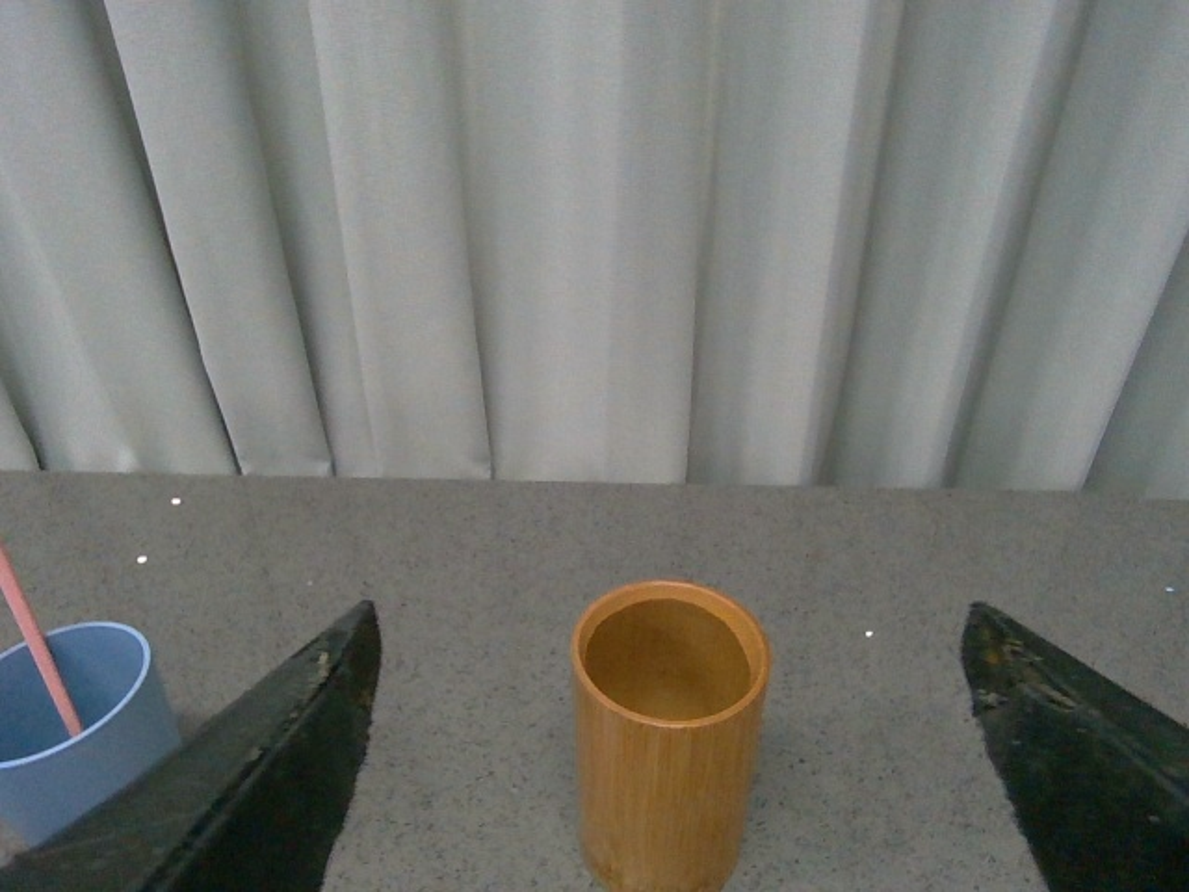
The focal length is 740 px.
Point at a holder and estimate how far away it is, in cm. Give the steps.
Pixel: (669, 751)
Edge pixels: (576, 735), (758, 735)
Apparent size = 758 - 576 = 182 px
True size ≈ 7.5 cm
Depth = focal length * true size / apparent size = 740 * 7.5 / 182 = 30.5 cm
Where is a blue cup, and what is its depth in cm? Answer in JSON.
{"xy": [104, 759], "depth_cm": 30.9}
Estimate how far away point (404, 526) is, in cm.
59.0
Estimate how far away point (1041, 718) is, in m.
0.084
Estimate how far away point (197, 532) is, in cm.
58.4
